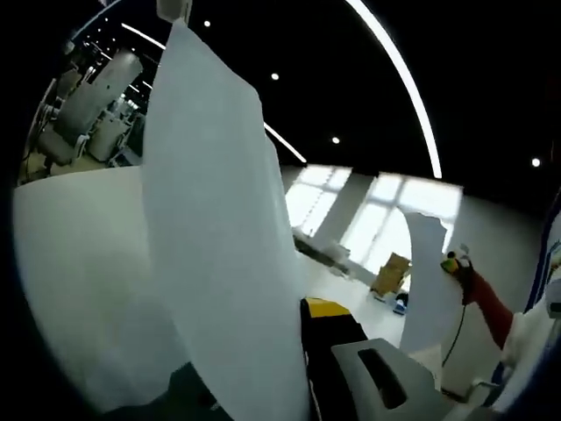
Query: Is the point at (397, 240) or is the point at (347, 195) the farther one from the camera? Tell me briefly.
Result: the point at (347, 195)
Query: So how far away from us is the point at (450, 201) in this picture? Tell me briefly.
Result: Roughly 2.04 meters.
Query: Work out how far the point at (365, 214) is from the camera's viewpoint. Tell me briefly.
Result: 3.18 meters.
